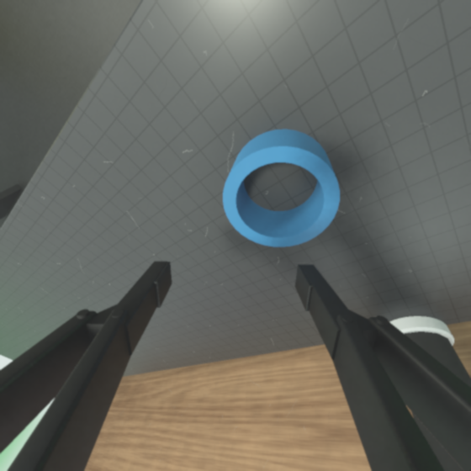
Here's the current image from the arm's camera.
Moving straight along its axis, the tool tip reaches the level of the roll of tape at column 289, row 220 after 4 inches.
From the hand's current position, pixel column 36, row 193 is to the left.
Relative to where the jaws point in the wrist view, pixel column 163, row 42 is 6 inches up.
To line the gripper up with the roll of tape, it should move 2 inches right and 0 inches up.
